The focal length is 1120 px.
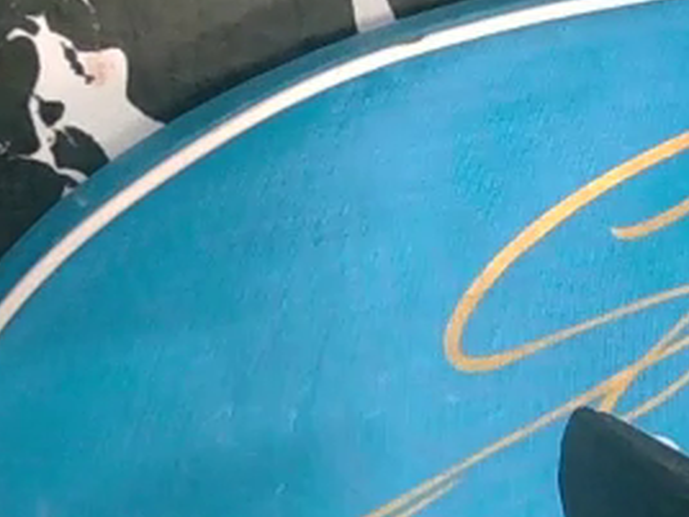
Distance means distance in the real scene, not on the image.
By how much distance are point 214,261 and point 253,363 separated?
0.021 metres

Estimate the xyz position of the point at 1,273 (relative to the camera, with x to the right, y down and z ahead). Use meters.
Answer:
(-0.059, 0.003, 0.188)

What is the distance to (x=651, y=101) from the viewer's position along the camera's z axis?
205 millimetres

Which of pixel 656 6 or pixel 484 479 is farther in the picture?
pixel 484 479

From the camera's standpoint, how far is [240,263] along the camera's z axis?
0.190m

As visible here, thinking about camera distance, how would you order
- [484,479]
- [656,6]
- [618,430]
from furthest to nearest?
[484,479], [656,6], [618,430]

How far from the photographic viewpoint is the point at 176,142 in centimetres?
18.7

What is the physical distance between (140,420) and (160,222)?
0.036 m

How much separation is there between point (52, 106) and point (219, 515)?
0.080 meters

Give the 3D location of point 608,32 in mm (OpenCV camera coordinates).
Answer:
(45, -39, 199)

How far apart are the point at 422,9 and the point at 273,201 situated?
5.1 centimetres

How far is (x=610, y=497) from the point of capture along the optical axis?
0.434 feet

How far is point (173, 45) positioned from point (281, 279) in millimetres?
46

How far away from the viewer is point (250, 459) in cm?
20.2

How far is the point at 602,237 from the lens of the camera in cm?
21.0

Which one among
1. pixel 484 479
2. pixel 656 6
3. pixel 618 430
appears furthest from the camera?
pixel 484 479

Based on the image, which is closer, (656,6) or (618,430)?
(618,430)

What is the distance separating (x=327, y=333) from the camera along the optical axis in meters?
0.199

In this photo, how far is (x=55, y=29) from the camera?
190mm

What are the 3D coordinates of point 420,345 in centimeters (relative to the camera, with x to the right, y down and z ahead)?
(1.3, 1.6, 20.6)

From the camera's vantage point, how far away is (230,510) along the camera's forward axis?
204 mm

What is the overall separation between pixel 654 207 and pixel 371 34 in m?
0.062
